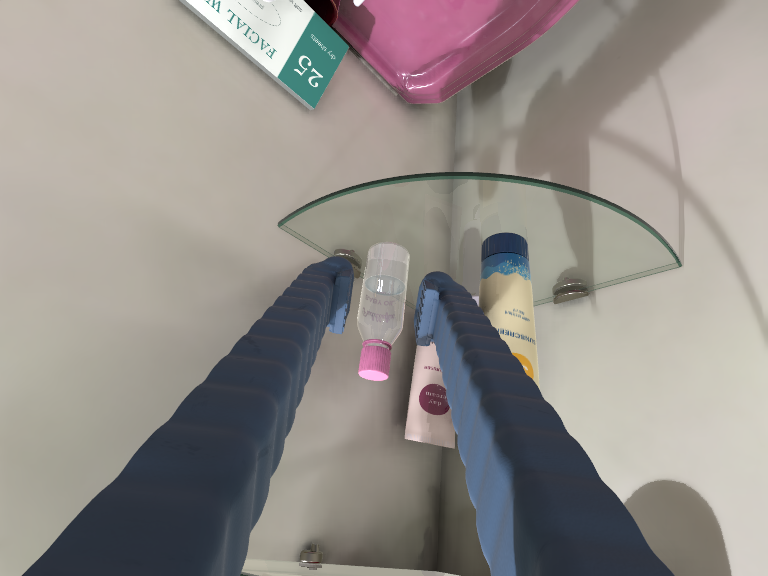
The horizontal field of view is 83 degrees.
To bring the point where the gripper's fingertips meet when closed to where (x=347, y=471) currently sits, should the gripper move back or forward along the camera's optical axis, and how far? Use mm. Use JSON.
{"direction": "forward", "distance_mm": 28}

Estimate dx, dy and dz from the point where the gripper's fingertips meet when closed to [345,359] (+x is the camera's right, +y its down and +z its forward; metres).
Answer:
(-0.032, 0.052, 0.058)

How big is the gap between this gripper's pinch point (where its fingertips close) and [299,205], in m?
0.128

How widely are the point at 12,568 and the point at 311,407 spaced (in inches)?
6.92

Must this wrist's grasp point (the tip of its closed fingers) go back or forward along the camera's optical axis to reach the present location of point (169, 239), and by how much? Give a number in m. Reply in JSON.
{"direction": "back", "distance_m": 0.022}

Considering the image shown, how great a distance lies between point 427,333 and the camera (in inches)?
10.77

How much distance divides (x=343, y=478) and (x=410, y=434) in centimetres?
6.6

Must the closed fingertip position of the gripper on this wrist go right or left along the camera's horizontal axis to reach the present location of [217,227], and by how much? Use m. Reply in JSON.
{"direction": "left", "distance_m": 0.119}

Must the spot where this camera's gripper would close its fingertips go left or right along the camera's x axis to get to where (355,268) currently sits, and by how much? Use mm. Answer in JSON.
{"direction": "left", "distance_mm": 25}

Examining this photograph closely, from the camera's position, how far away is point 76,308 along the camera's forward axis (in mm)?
234

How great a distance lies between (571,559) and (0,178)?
0.296m

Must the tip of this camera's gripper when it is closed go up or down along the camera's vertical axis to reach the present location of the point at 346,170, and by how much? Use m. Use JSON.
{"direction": "up", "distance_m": 0.126}

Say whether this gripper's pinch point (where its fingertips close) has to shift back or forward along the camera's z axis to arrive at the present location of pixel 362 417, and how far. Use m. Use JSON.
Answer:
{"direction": "forward", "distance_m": 0.054}

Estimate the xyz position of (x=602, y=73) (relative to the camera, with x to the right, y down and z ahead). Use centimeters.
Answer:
(24.4, -23.9, 48.2)

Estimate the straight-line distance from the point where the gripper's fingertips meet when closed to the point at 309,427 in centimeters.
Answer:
11.0

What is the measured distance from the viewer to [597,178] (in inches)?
16.75

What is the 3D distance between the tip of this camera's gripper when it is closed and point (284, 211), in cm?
12.3

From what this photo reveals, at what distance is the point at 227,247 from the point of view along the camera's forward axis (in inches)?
12.22

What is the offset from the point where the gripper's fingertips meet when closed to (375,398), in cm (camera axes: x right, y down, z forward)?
(-0.7, 8.7, 7.0)

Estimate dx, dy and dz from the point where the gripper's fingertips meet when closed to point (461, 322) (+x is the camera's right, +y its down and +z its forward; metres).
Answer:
(0.038, 0.009, -0.093)
